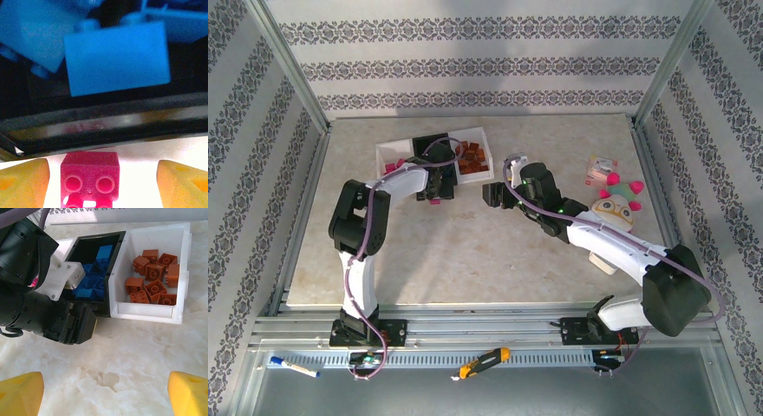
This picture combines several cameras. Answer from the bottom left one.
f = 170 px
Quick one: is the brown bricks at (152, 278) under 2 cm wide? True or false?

false

